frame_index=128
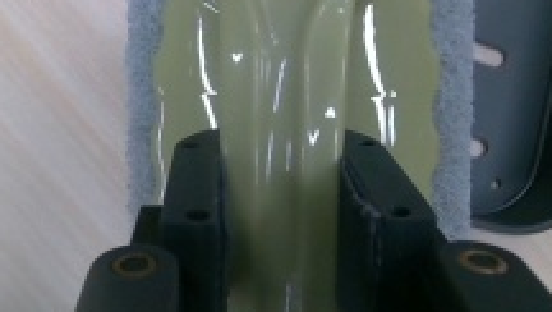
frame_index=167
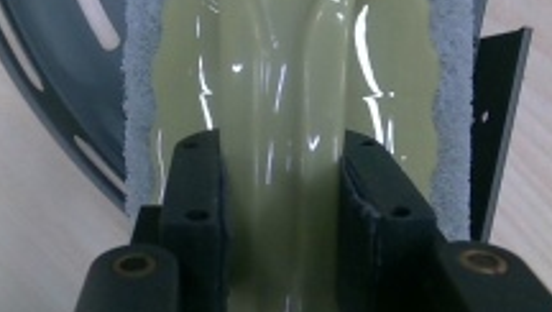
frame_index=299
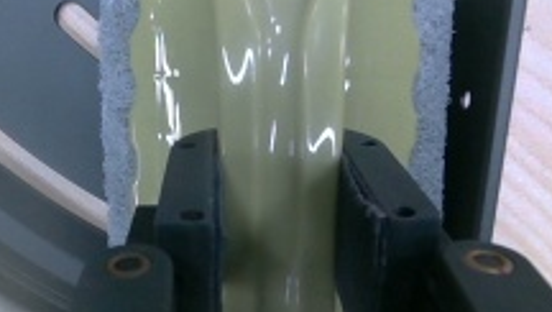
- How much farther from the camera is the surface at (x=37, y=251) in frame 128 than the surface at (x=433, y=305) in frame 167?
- 7 in.
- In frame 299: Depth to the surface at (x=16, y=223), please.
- Roughly 6 in.
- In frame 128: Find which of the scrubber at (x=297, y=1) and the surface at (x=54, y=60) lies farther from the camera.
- The surface at (x=54, y=60).
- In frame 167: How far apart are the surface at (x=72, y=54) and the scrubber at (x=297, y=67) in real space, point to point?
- Roughly 6 in.
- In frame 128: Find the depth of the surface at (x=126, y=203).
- Roughly 10 in.
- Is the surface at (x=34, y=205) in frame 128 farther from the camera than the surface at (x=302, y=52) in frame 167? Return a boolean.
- True
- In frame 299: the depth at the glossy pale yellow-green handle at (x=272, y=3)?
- Roughly 3 in.
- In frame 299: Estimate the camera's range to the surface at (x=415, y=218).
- Roughly 3 in.
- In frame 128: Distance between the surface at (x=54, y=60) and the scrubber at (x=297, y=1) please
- Roughly 7 in.
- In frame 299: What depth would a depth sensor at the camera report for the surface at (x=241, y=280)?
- Roughly 4 in.
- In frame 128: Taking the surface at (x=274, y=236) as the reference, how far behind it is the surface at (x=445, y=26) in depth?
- Roughly 1 in.
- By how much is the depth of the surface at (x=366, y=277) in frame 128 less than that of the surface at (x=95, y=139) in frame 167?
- 6 in.
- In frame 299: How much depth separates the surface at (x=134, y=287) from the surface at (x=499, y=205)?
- Roughly 4 in.
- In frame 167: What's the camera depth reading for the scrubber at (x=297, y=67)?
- Roughly 3 in.
